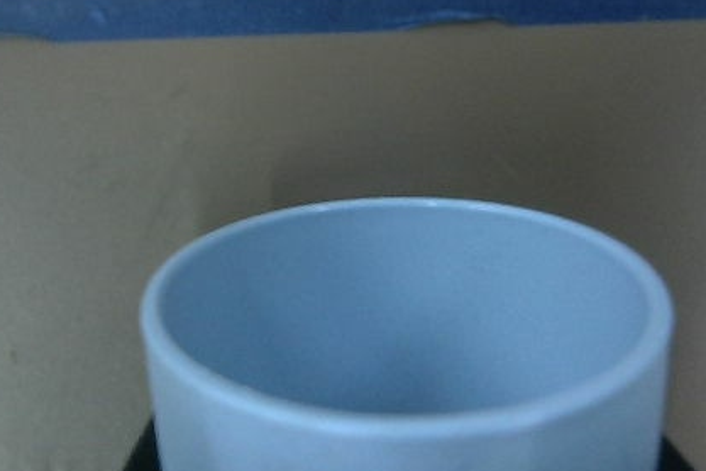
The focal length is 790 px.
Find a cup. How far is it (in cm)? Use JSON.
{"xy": [386, 373], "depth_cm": 15.2}
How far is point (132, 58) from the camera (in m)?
0.161
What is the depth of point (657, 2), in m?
0.164
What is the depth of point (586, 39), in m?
0.164
